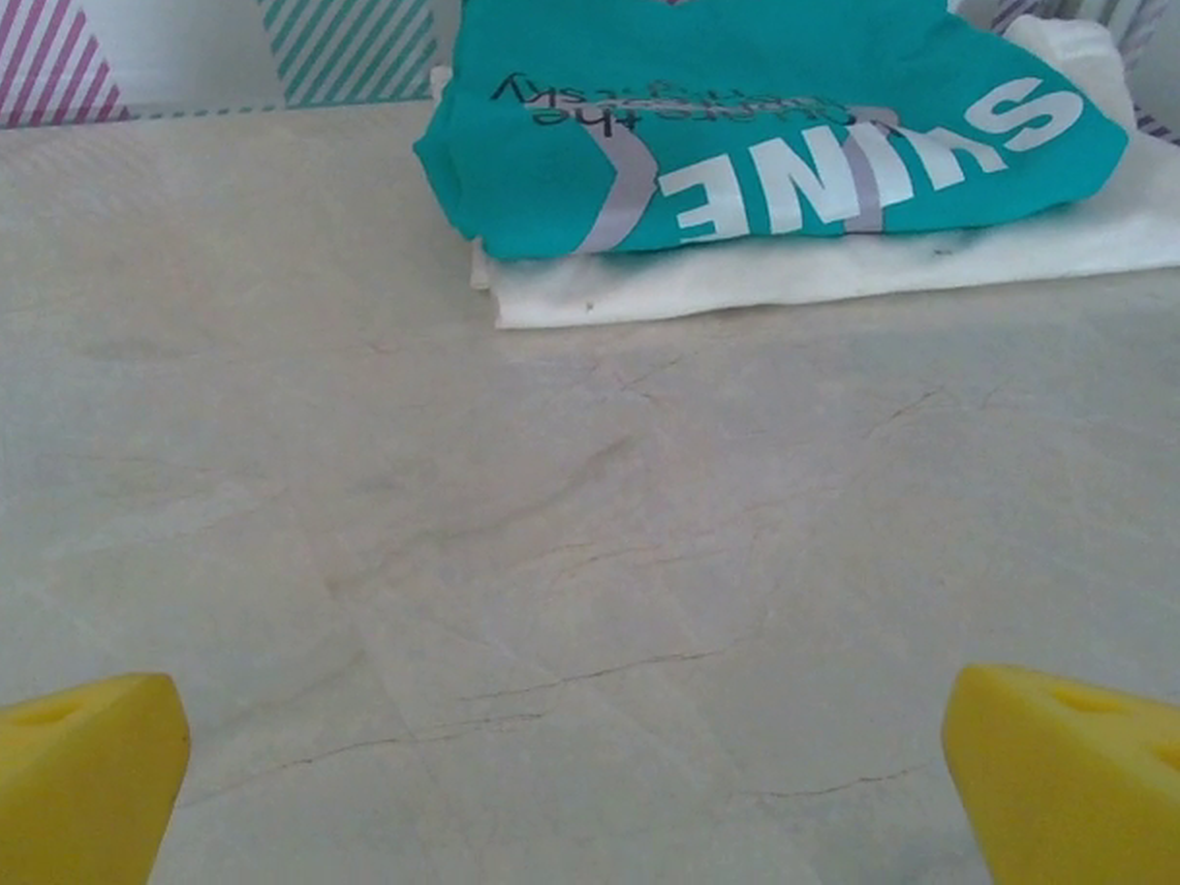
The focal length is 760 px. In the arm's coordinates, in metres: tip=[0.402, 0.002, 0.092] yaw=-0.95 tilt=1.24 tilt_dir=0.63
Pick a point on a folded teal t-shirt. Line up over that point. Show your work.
Folded teal t-shirt: pixel (774, 121)
Where the gripper would land: (573, 883)
Error right in the image ~ 0.072 m
Error up in the image ~ 0.205 m
Image right, in the arm's axes = (cos(yaw), sin(yaw)) = (cos(-0.95), sin(-0.95)) = (0.582, -0.813)
Image up, in the arm's axes = (-sin(yaw), cos(yaw)) = (0.813, 0.582)
Move = error right * image right + error up * image up = 0.072 * (0.582, -0.813) + 0.205 * (0.813, 0.582) = (0.209, 0.061) m
Target = tip + move = (0.402, 0.002) + (0.209, 0.061) = (0.611, 0.063) m
Distance to move = sqrt(0.209**2 + 0.061**2) = 0.218 m
Already lined up (within 0.02 m)? 0.218 >= 0.02, so no
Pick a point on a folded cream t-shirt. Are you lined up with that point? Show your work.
Folded cream t-shirt: pixel (812, 275)
Where the gripper would land: (573, 883)
Error right in the image ~ 0.086 m
Error up in the image ~ 0.179 m
Image right, in the arm's axes = (cos(yaw), sin(yaw)) = (cos(-0.95), sin(-0.95)) = (0.582, -0.813)
Image up, in the arm's axes = (-sin(yaw), cos(yaw)) = (0.813, 0.582)
Move = error right * image right + error up * image up = 0.086 * (0.582, -0.813) + 0.179 * (0.813, 0.582) = (0.196, 0.034) m
Target = tip + move = (0.402, 0.002) + (0.196, 0.034) = (0.598, 0.036) m
Distance to move = sqrt(0.196**2 + 0.034**2) = 0.199 m
Lined up (within 0.02 m)? 0.199 >= 0.02, so no
